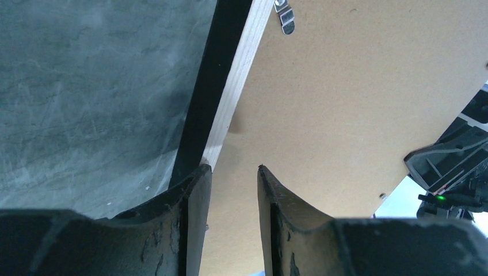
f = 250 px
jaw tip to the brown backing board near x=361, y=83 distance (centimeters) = 12.3
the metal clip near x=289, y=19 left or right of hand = right
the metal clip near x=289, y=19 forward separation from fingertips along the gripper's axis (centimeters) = 5.6
